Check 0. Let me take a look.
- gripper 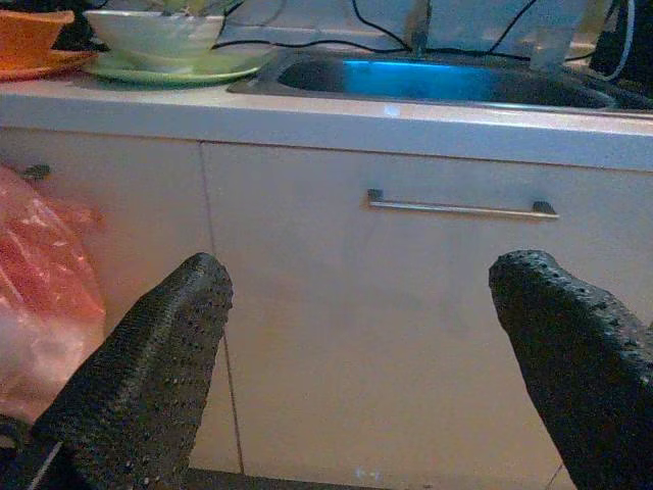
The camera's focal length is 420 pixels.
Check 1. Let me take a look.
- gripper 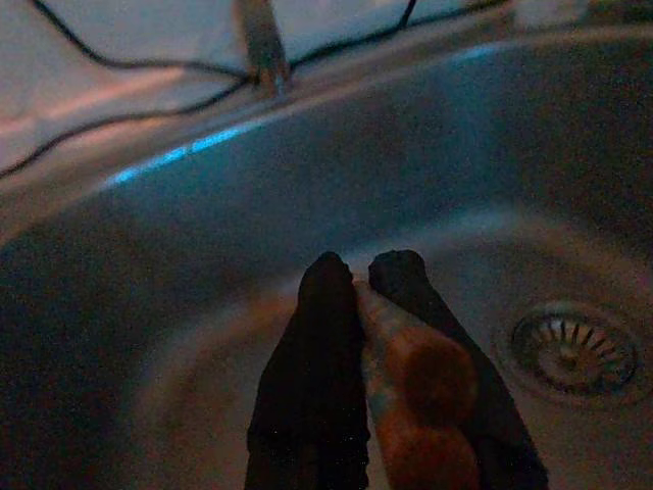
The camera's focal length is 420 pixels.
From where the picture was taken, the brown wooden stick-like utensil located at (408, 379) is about 6 centimeters away.
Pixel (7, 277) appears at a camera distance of 24 centimeters.
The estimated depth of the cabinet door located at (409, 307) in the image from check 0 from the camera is 53 centimeters.
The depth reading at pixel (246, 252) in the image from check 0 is 51 centimeters.
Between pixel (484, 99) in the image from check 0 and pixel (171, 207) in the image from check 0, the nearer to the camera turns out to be pixel (171, 207) in the image from check 0.
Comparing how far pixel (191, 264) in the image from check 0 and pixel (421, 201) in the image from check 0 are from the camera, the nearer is pixel (191, 264) in the image from check 0.
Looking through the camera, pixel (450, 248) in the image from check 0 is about 48 centimeters away.
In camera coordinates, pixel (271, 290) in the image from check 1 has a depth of 37 centimeters.
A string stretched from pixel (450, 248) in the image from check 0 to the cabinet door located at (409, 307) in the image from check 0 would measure 10 centimeters.
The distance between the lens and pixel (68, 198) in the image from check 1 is 28 centimeters.
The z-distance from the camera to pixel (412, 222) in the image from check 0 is 46 centimeters.
